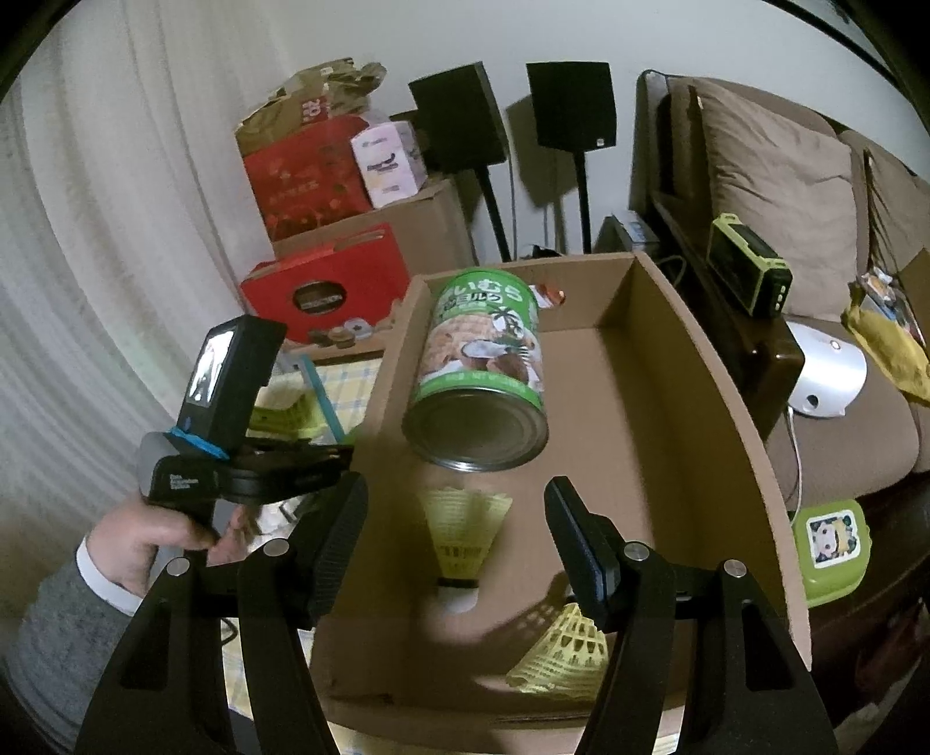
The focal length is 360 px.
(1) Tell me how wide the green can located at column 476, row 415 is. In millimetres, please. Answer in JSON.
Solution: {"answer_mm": 86}
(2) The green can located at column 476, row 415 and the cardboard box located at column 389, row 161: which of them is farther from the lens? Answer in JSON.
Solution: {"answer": "cardboard box"}
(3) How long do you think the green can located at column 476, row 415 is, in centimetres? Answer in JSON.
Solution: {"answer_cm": 16.8}
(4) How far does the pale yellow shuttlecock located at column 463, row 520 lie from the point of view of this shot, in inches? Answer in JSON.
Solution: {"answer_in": 8.3}
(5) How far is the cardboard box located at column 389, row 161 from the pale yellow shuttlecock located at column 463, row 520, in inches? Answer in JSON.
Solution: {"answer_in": 24.9}
